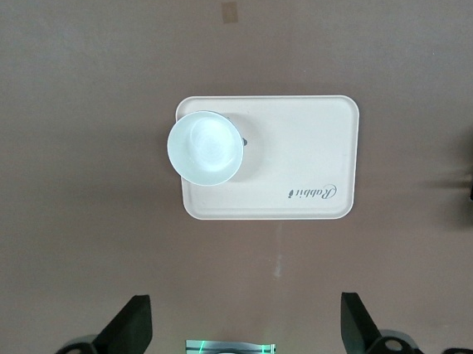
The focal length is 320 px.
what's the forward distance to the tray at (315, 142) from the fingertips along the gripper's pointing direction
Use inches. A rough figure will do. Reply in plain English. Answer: Looks like 16 inches.
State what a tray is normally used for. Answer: Carrying or holding items
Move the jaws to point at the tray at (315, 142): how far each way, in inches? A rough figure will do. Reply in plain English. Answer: Shift it 4 inches to the right and 4 inches up.
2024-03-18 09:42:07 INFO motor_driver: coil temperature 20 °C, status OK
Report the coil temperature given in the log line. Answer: 20 °C
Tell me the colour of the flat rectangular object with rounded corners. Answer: It is white.
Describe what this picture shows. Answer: A pale, round, bowl-like container sits on the left side of a white tray on a plain brownish-grey surface, with dark gripper parts at the bottom edge.
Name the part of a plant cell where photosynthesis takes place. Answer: The chloroplast
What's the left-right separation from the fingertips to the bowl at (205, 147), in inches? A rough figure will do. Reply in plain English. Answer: Just about 4 inches to the left.
